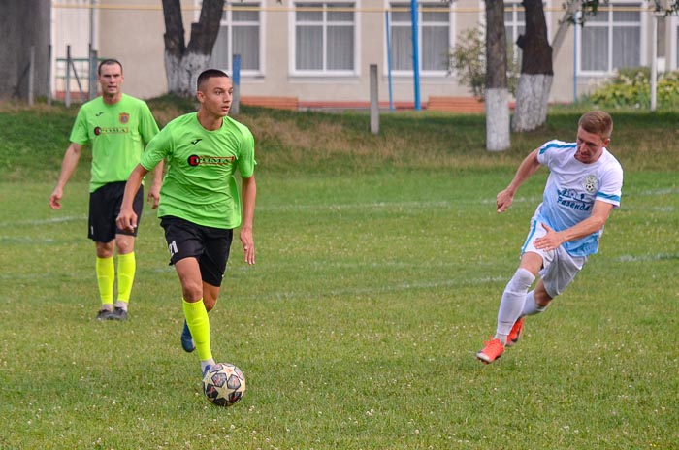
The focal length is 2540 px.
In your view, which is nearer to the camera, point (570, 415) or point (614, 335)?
point (570, 415)

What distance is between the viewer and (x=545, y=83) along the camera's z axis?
56156 mm

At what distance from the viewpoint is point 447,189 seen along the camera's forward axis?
1722 inches

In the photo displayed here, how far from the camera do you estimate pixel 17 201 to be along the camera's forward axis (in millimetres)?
41687

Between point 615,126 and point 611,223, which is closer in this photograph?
point 611,223

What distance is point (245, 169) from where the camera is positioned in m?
16.8

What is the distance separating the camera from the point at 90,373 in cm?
1727

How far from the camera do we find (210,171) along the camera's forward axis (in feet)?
54.6

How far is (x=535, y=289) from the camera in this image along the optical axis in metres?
18.8

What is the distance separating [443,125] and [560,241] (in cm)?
4358

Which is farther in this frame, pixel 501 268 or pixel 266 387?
pixel 501 268

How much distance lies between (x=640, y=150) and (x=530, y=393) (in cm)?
3593

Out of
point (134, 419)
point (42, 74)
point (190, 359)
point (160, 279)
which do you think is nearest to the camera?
point (134, 419)

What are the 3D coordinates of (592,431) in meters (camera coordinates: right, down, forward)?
(1.38, 1.13, 13.86)

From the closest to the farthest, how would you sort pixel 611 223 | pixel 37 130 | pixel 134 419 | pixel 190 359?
pixel 134 419 → pixel 190 359 → pixel 611 223 → pixel 37 130

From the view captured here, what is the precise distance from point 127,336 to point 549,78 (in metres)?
36.7

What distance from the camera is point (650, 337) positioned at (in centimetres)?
1959

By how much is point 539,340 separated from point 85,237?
16013 mm

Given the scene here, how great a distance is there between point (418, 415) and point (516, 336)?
3720mm

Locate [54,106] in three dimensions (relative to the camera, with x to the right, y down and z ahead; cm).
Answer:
(-651, -272, 5800)

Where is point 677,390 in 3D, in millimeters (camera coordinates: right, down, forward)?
(2112, 1033, 15852)

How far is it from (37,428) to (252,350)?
491 centimetres

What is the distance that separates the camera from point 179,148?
1647 centimetres
